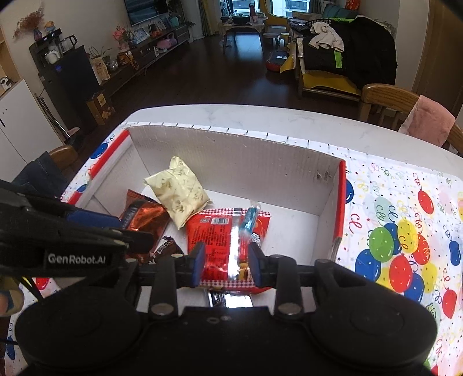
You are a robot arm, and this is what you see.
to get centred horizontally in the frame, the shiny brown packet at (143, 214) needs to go right.
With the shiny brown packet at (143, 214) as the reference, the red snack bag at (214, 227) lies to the right in the picture.
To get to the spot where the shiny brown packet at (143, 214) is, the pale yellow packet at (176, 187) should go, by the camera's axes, 44 millimetres to the left, 34 millimetres down and 7 millimetres forward.
